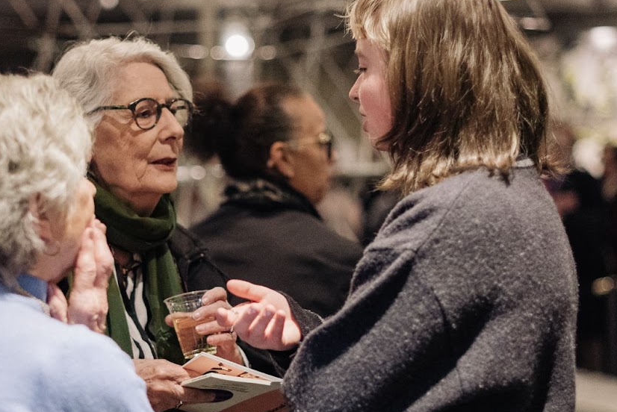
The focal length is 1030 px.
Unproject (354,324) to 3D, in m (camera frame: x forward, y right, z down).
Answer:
(1.49, 0.07, 0.17)

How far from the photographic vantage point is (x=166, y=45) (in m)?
2.42

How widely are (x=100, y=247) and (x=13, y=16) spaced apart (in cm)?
1028

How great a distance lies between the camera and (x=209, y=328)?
179 centimetres

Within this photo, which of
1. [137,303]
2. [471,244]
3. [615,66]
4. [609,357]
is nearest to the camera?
[471,244]

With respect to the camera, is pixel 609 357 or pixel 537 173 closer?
pixel 537 173

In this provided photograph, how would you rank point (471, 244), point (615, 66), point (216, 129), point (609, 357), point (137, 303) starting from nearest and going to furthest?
point (471, 244) → point (137, 303) → point (216, 129) → point (609, 357) → point (615, 66)

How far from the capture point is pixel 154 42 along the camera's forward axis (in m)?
2.18

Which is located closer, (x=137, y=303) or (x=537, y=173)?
(x=537, y=173)

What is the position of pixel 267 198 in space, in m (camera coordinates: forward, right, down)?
(2.80, -0.11, -0.02)

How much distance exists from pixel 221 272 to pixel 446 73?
822 mm

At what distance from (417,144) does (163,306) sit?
0.66m

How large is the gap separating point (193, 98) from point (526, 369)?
1.19m

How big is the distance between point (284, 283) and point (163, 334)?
697 mm

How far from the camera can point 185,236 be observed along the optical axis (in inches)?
86.6

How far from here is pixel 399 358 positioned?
4.75 ft

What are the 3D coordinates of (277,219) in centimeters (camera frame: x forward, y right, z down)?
(278, -8, 4)

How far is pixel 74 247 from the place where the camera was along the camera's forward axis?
4.57 feet

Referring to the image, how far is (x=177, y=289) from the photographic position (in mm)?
2042

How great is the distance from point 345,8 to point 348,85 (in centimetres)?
959

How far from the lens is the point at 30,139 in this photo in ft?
4.32

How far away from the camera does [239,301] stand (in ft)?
8.27
